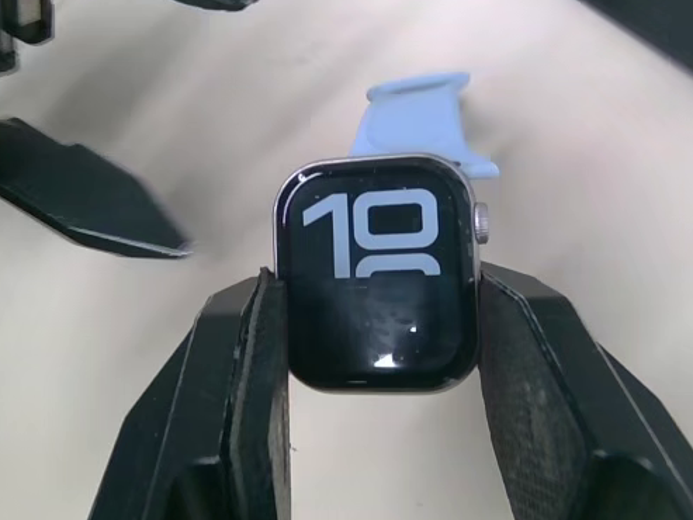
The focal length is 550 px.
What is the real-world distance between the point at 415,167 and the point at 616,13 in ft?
0.352

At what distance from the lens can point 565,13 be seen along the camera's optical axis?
0.166 metres

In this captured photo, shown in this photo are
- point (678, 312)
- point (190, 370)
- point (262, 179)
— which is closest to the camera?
point (190, 370)

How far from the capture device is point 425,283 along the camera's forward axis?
91mm

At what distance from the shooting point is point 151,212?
14.4 centimetres

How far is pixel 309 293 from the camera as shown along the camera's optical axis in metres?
0.094

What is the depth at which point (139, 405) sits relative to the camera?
6.4 cm

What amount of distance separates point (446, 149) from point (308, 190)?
39 millimetres

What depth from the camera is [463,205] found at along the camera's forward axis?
0.307 ft

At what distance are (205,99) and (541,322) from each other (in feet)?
0.539

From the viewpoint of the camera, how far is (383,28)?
187mm

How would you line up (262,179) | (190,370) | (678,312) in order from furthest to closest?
(262,179), (678,312), (190,370)

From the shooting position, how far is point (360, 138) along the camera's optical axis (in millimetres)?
122

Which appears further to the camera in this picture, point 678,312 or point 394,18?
point 394,18

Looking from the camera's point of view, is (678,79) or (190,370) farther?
(678,79)

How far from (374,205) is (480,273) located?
2.3 cm

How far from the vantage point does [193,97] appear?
0.204m

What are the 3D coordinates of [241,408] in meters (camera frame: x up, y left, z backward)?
(-0.017, 0.012, -0.062)

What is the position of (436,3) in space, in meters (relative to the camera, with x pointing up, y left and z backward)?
(0.087, -0.030, -0.183)

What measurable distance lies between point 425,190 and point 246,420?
50mm

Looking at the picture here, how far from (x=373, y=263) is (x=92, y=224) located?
81 millimetres

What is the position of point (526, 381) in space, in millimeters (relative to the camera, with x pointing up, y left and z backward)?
(-16, -23, -75)

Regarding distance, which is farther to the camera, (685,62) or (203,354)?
(685,62)
